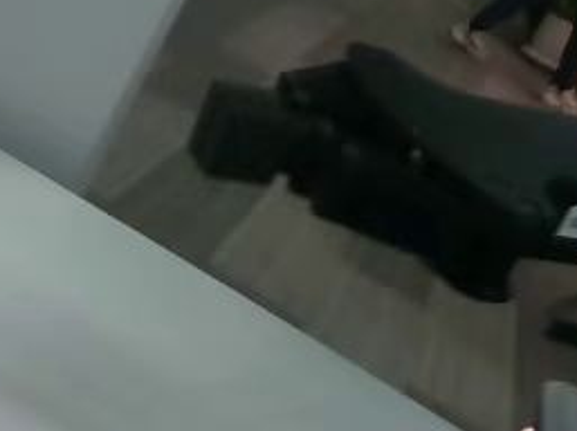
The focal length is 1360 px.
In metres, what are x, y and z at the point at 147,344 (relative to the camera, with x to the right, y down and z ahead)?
(-0.060, 0.056, 0.584)

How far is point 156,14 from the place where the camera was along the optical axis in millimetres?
698

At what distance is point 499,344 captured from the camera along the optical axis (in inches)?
129.69

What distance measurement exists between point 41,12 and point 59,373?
0.820 feet

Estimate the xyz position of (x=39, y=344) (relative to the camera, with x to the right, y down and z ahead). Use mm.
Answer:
(-98, 51, 536)

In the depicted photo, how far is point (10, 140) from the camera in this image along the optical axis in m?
0.727

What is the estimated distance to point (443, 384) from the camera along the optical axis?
2.903m

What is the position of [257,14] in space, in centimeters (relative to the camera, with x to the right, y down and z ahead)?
(-11.9, -76.5, 518.9)

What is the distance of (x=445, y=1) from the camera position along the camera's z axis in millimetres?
6878

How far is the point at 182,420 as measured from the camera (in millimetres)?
542

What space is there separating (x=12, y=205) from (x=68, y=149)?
93 millimetres

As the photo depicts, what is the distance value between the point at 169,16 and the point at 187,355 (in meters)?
0.197

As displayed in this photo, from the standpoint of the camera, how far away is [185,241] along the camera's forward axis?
9.398 feet

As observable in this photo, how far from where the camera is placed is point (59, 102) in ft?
2.356

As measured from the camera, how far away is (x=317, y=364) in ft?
2.160

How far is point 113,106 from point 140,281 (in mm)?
121
